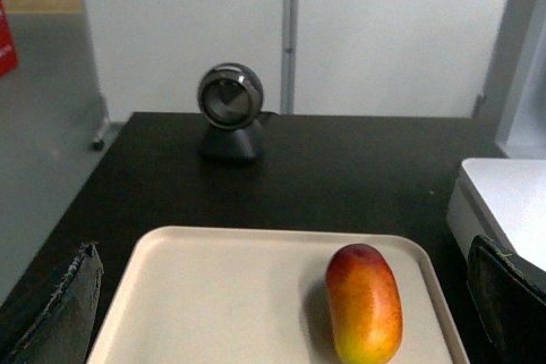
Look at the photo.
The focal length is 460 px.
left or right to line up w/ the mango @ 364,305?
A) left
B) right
B) right
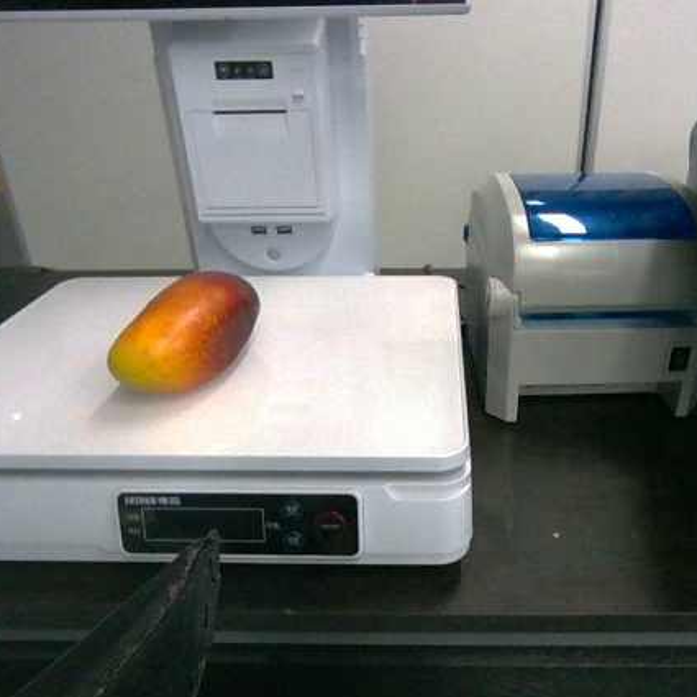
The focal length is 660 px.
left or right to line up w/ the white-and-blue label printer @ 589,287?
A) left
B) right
B) right
